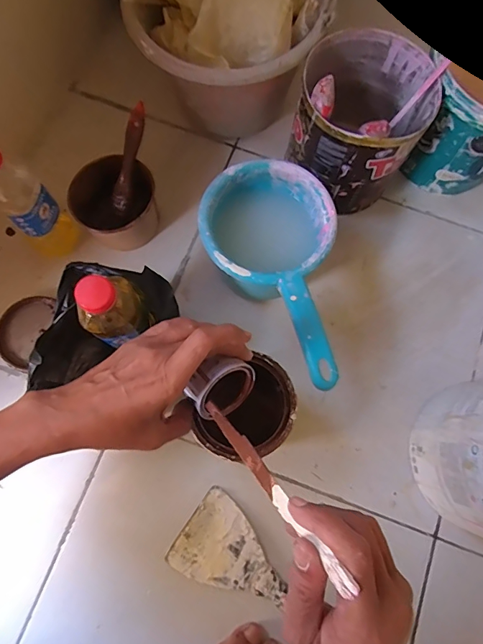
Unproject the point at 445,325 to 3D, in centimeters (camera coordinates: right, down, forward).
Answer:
(26.9, 0.5, 55.6)

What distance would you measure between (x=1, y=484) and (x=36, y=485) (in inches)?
1.51

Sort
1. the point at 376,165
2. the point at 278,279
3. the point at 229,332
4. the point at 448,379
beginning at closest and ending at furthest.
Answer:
the point at 229,332, the point at 278,279, the point at 376,165, the point at 448,379

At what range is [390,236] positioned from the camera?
0.588m

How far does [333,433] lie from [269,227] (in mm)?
256

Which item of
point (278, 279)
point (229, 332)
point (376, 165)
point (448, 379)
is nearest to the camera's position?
point (229, 332)

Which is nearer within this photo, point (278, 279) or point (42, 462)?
point (278, 279)

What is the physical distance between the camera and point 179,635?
0.455m

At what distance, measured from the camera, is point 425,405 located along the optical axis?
1.719 ft

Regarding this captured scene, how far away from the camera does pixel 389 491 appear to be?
506 mm

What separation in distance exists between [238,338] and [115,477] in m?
0.297

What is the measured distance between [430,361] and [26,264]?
0.542 m

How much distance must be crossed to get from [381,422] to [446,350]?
0.428 ft

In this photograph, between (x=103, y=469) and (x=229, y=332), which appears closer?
(x=229, y=332)

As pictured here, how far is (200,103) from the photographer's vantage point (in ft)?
1.750

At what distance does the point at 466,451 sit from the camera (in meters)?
0.395

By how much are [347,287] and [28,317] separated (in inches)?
16.37

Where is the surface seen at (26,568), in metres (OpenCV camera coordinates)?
(-0.240, 0.274, 0.468)

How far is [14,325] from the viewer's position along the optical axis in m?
0.531

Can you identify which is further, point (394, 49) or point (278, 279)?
point (394, 49)

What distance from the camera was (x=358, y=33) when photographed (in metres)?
0.477

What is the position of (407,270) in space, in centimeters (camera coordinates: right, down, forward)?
(22.9, -7.1, 58.0)

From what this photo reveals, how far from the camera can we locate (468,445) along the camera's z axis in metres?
0.394
